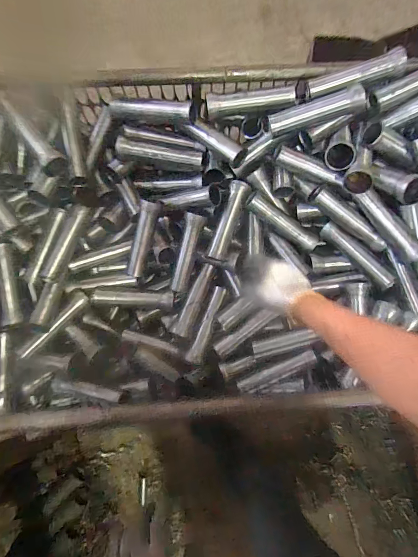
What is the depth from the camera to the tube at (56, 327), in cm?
81.8
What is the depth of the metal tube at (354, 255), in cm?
78.2
